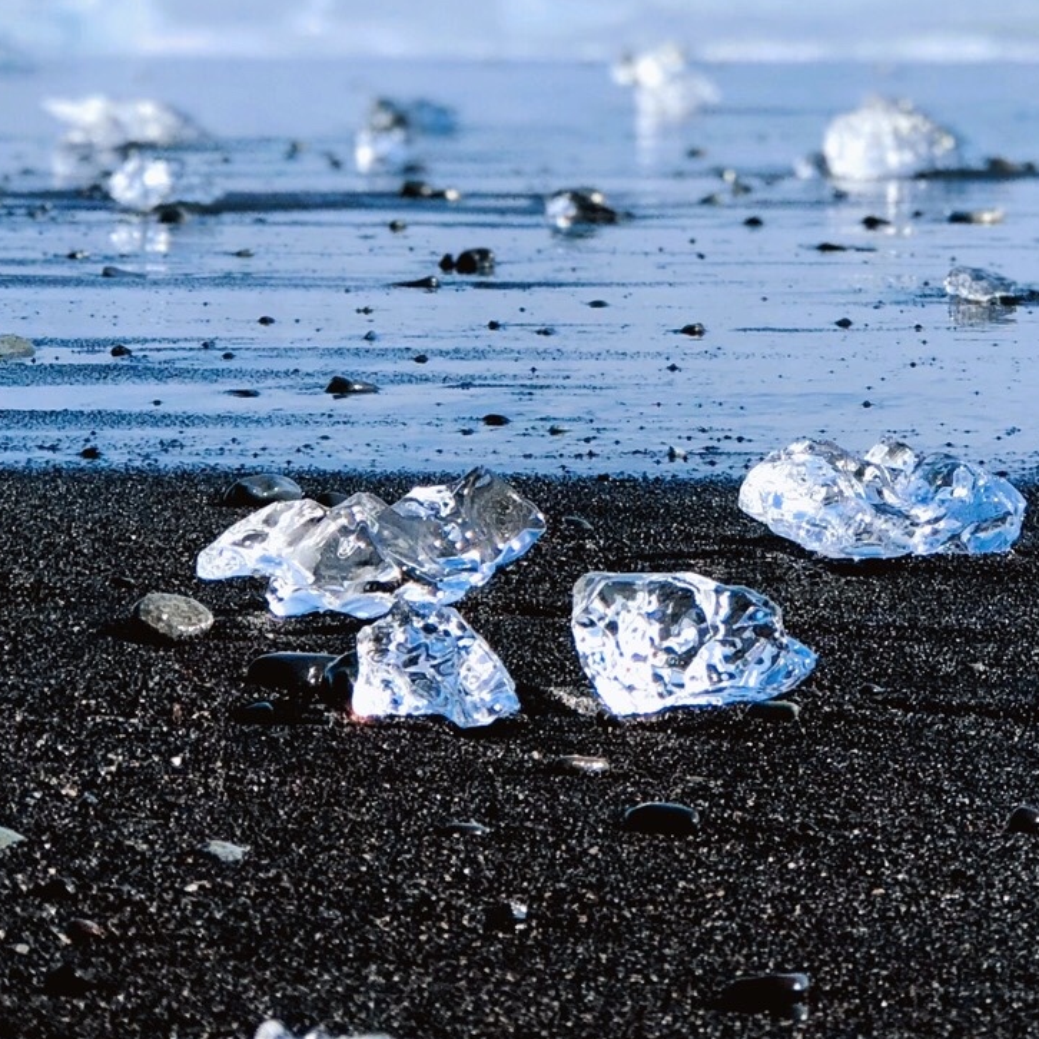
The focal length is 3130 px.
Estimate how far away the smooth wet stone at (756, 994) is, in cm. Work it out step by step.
Opposite edges: (717, 996), (809, 995)
True size ≈ 11.4 cm
Size in pixels = √((809 - 717)² + (996 - 995)²) = 92 px
Depth = focal length · true size / size in pixels = 3130 · 11.4 / 92 = 387.8 cm
